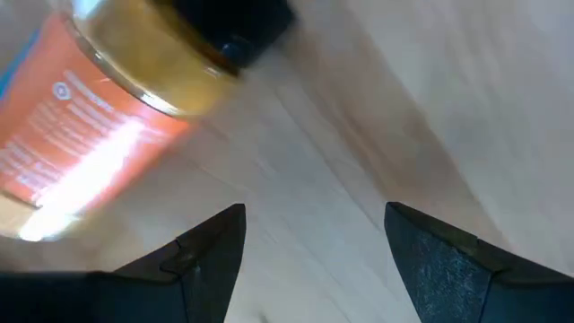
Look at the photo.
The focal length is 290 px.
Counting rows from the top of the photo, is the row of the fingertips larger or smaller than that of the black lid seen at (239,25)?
Larger
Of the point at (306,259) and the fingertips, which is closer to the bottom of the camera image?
The point at (306,259)
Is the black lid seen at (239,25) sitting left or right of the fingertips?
Left
